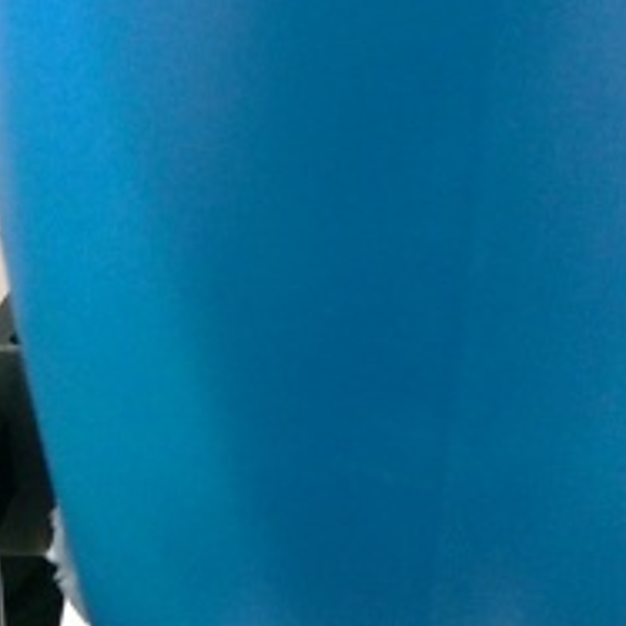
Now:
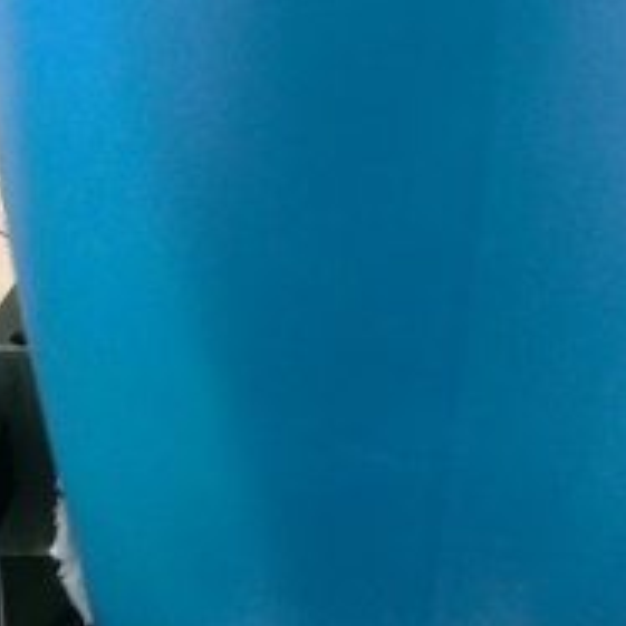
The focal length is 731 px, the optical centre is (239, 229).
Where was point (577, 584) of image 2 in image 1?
on the gripper
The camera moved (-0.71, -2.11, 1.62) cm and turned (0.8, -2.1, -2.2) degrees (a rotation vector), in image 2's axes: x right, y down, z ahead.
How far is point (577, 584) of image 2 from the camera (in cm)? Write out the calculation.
In image 1: it moves with the camera, so can't triangulate
Depth ≈ 6.1 cm
